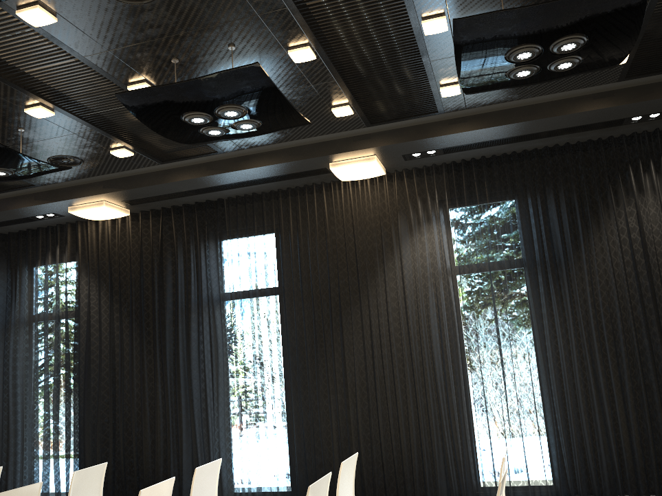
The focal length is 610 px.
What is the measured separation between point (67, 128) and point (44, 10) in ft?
6.29

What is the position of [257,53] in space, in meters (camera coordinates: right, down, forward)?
(-0.52, -1.39, 4.34)

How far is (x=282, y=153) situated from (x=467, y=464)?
3.62 m

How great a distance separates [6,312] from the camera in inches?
310

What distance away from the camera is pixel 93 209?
7137 millimetres

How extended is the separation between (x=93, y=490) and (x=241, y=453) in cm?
240

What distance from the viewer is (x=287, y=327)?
6731 millimetres

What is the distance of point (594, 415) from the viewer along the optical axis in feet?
19.0

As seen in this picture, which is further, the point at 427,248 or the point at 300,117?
the point at 427,248

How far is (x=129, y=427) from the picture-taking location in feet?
23.6

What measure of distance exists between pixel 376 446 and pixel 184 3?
4.62m

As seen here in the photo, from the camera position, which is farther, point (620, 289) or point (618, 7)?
point (620, 289)

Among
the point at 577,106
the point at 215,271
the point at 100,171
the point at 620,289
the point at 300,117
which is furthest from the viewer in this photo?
the point at 215,271

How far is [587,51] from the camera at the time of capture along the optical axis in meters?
3.82

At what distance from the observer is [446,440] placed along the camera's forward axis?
20.1ft

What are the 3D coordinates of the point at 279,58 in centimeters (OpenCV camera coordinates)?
(-38, -138, 445)

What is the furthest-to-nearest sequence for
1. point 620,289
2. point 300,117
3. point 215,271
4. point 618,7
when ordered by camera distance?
point 215,271 > point 620,289 > point 300,117 > point 618,7

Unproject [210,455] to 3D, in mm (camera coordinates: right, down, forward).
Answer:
(-1341, 2305, 6755)

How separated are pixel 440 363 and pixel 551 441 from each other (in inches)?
50.5

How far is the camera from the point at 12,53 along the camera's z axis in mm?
4136

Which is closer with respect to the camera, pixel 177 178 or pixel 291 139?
pixel 291 139

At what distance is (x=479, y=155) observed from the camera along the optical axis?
257 inches

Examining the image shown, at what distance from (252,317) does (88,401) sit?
2297 mm
